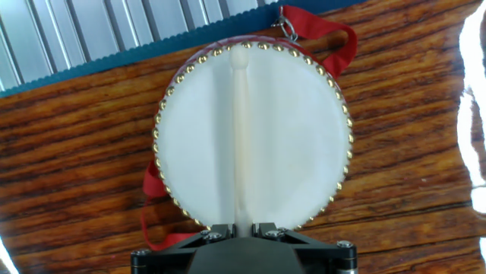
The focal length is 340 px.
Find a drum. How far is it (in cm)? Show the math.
Position in the image: (296, 149)
Edges: (154, 128), (351, 134)
Span in pixels = sqrt((351 - 154)**2 + (134 - 128)**2) = 197 px
Real span ~ 16.0 cm
Depth = focal length * real span / span in pixels = 340 * 16.0 / 197 = 27.6 cm
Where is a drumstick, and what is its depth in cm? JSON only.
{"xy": [238, 53], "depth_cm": 26.1}
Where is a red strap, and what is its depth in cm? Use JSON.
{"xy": [311, 26], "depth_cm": 34.3}
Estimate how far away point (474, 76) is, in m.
0.383
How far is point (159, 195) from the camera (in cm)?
37.1
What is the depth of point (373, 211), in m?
0.409
